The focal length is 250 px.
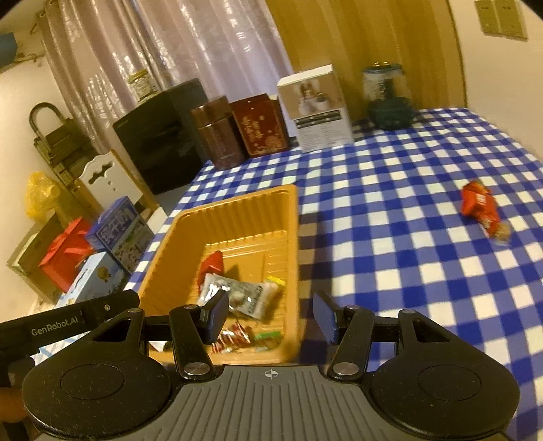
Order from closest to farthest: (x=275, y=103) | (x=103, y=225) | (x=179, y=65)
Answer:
(x=275, y=103)
(x=103, y=225)
(x=179, y=65)

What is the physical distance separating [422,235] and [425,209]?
56 millimetres

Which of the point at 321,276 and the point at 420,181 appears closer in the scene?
the point at 321,276

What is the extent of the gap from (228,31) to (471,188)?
1.51 m

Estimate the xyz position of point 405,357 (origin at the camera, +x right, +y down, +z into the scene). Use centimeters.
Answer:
(3.7, 3.4, 5.7)

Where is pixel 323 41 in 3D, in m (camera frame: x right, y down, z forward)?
(0.139, -0.503, 0.508)

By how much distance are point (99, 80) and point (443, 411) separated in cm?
222.2

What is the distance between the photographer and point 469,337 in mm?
174

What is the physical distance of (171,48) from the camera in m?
1.21

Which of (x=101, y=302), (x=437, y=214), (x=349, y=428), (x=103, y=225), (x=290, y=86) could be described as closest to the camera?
(x=349, y=428)

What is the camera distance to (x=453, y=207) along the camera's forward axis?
0.30 meters

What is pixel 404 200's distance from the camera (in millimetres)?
353

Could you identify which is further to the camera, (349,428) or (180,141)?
(180,141)

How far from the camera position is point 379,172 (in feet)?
1.42

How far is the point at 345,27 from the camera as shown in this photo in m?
0.47

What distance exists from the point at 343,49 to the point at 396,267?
1.894 ft

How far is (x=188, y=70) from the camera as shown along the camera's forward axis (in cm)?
133.4

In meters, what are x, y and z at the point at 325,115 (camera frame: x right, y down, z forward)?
(0.126, -0.273, 0.524)

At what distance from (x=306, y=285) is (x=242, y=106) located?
48.3cm

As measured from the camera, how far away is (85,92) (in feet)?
4.61

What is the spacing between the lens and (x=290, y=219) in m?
0.32

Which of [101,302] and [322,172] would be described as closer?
[101,302]

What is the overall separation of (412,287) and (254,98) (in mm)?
536
